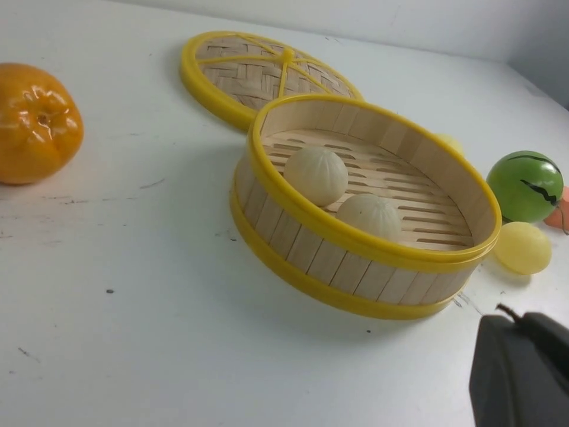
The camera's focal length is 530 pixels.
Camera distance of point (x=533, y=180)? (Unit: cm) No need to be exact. Approximately 53 centimeters.
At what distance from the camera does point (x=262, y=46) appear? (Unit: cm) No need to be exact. Approximately 64 centimeters.
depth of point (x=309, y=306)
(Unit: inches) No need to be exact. Approximately 15 inches.
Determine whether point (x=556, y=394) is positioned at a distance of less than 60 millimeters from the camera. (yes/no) No.
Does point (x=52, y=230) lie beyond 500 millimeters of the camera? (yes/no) No.
